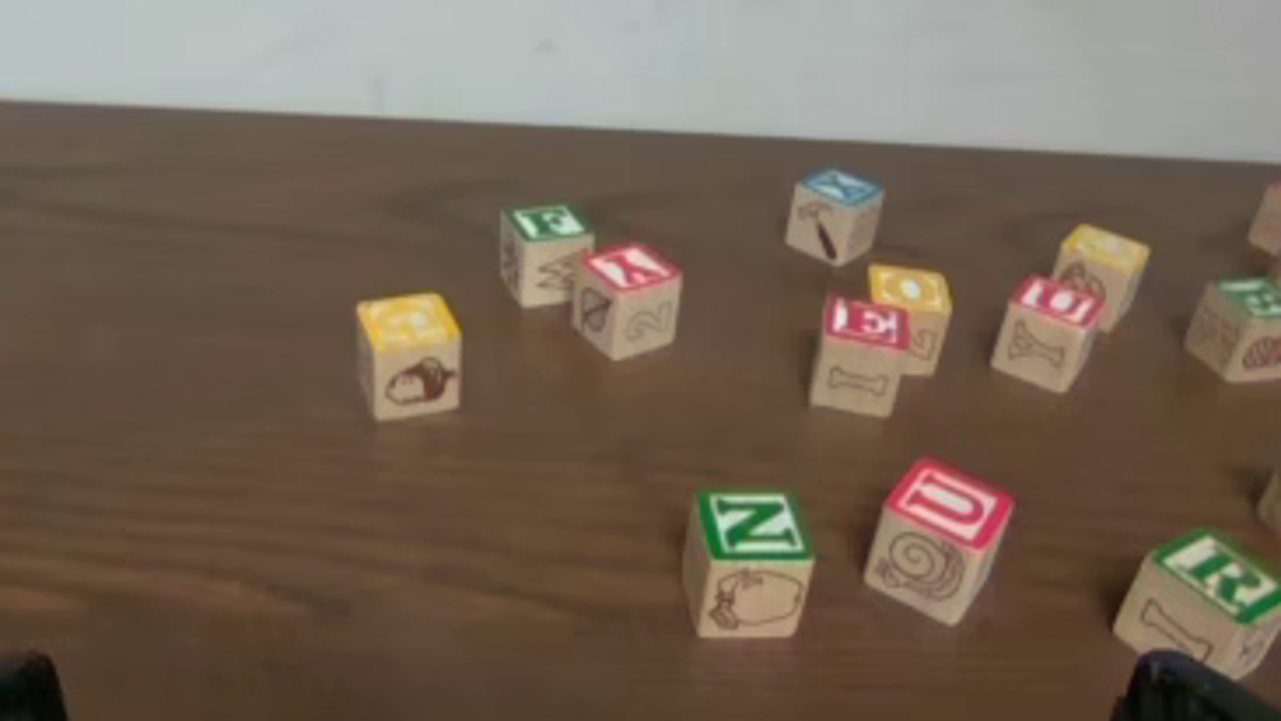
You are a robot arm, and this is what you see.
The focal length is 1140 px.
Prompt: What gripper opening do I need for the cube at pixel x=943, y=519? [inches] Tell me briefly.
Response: The cube at pixel x=943, y=519 has a width of 1.2 inches.

